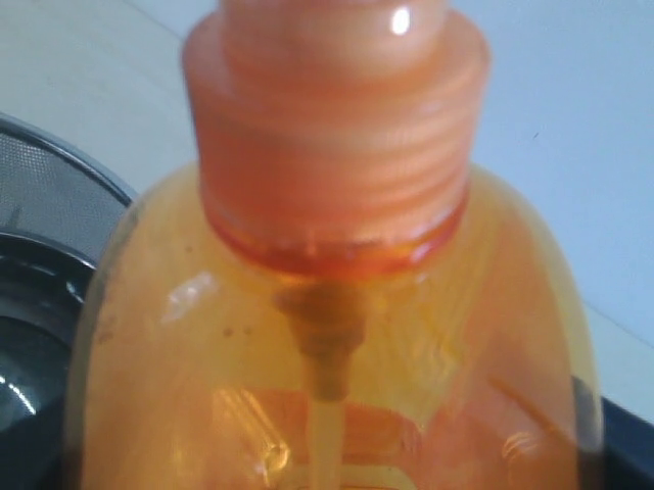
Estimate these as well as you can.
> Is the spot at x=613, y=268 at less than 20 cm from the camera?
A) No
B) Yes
A
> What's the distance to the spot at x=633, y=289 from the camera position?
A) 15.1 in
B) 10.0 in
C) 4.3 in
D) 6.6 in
A
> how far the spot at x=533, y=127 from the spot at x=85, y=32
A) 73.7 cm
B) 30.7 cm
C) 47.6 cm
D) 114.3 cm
B
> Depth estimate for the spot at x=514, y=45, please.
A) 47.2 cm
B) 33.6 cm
B
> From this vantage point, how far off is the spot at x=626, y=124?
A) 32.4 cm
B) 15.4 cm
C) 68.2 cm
A
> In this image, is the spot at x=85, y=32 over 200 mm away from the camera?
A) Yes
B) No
A
